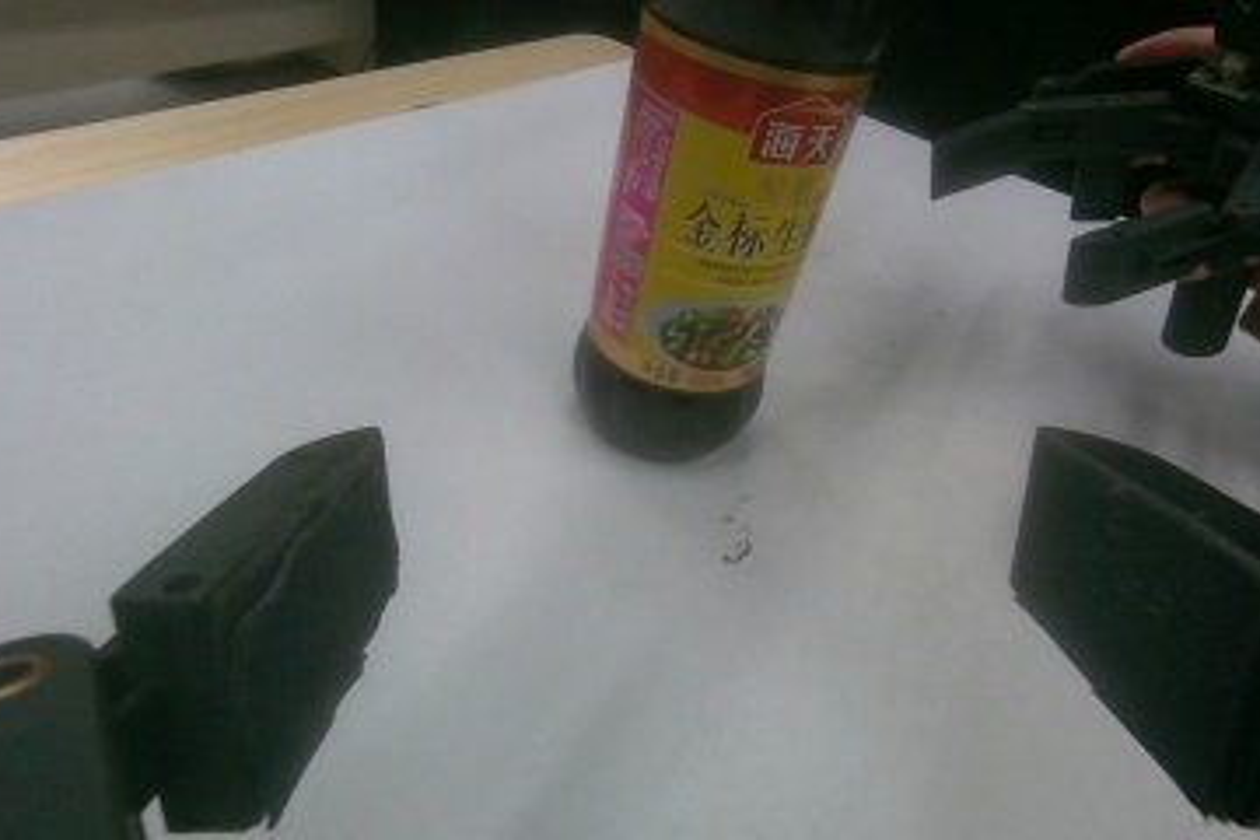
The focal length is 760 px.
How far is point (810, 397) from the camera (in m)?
0.302
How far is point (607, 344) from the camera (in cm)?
23.4
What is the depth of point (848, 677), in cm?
21.2
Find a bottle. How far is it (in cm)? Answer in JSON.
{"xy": [750, 75], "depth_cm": 17.1}
